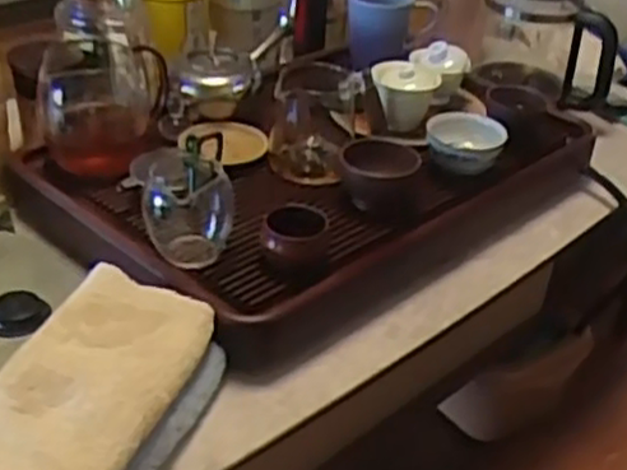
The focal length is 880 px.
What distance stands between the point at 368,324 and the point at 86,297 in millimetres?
269

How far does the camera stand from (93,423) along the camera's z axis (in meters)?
0.62

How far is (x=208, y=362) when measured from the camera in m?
0.74

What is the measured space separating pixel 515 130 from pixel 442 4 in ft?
1.16

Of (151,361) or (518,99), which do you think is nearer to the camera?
(151,361)

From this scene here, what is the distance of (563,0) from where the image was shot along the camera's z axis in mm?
1160

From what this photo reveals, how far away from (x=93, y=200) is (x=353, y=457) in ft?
1.49

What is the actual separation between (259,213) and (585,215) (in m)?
0.42

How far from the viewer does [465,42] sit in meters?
1.34

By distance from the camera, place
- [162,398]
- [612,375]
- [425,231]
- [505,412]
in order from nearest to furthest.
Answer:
[162,398] < [425,231] < [505,412] < [612,375]

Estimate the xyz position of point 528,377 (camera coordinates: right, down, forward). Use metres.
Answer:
(0.288, 0.192, 1.157)

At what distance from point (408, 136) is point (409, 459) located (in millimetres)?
420

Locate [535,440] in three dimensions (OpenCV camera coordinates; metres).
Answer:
(0.321, 0.296, 1.242)

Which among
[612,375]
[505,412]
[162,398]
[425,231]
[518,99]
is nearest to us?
[162,398]

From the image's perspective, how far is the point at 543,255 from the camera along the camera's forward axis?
0.99 m

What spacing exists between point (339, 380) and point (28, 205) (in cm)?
39.0

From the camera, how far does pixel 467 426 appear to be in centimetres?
115.5

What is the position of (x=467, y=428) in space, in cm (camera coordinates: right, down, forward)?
(20.7, 26.1, 116.3)

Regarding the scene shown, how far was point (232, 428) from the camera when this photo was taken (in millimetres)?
720

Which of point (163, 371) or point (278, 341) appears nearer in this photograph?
point (163, 371)

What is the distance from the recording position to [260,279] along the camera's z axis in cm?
81.9

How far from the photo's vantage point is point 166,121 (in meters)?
1.02
